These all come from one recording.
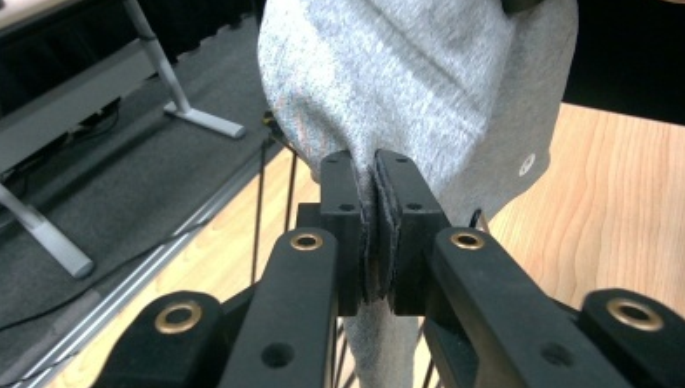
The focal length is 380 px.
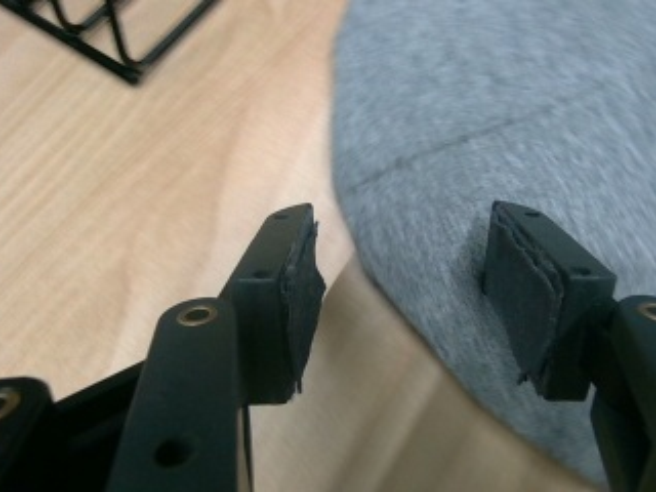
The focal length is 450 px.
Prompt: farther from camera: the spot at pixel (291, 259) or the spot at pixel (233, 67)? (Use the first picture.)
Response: The spot at pixel (233, 67).

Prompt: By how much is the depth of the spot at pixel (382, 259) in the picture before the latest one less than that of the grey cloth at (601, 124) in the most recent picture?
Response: 0.9 in.

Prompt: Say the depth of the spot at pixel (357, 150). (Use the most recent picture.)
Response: Around 5.1 in.

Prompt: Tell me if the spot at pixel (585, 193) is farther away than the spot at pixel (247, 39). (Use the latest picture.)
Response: No.

